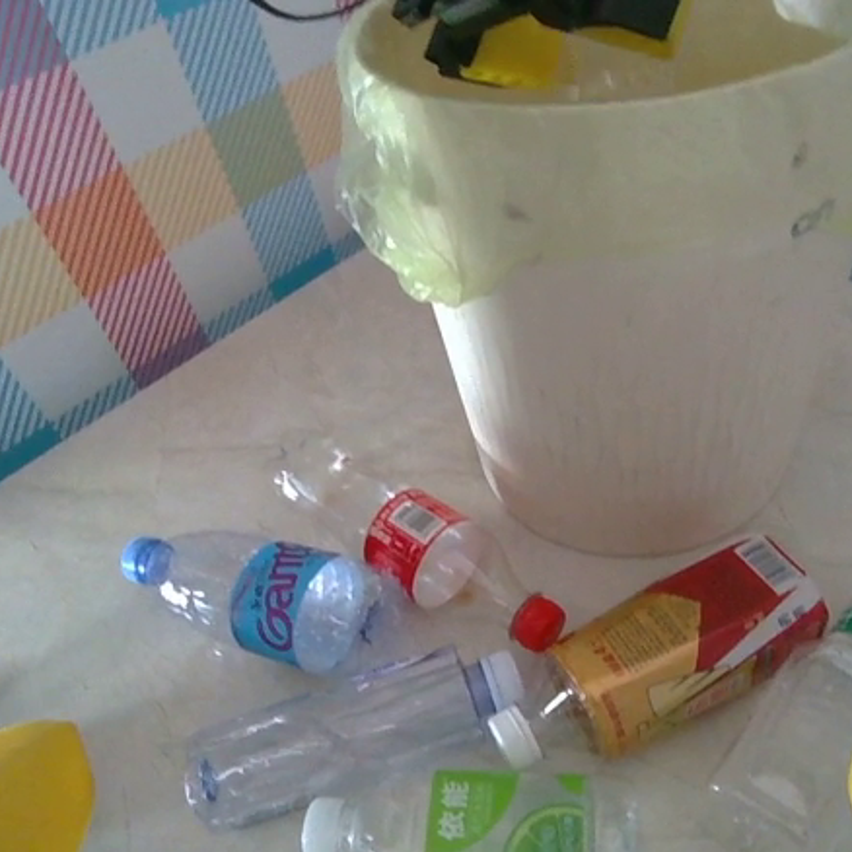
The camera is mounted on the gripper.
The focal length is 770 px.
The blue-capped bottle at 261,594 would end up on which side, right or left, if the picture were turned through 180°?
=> Right
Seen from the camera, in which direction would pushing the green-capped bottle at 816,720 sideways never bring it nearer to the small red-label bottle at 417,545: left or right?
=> Right
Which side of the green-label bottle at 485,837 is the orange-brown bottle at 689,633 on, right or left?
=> Right
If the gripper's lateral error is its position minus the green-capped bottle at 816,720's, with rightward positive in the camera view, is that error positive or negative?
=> Negative
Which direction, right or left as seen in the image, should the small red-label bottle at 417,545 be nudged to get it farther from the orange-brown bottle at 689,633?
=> Left
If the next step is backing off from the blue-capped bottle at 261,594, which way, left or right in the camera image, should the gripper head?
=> Right
